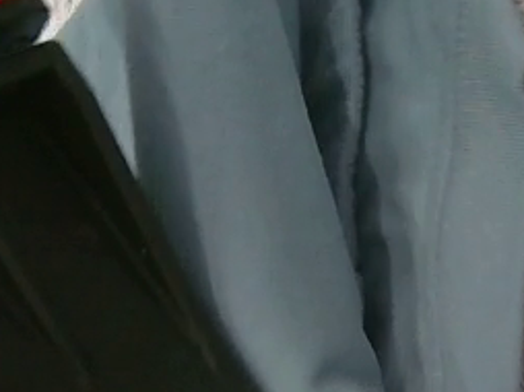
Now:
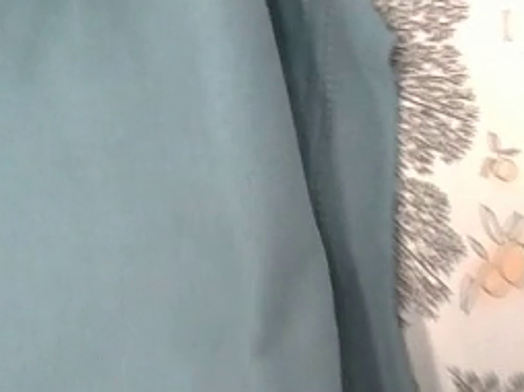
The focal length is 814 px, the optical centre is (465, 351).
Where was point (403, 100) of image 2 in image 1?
out of view
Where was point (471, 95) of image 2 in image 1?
out of view
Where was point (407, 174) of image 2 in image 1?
out of view
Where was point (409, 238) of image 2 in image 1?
out of view
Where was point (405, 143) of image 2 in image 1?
out of view
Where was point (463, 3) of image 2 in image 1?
out of view
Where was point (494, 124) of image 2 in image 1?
out of view
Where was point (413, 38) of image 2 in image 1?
out of view
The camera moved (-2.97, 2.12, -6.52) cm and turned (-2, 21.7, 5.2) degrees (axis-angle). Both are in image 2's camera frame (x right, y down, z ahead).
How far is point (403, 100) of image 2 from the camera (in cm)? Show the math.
Same point in image 1: out of view, so can't triangulate
Estimated depth: about 21.8 cm
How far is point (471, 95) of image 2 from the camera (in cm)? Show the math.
Same point in image 1: out of view, so can't triangulate
Estimated depth: about 21.1 cm
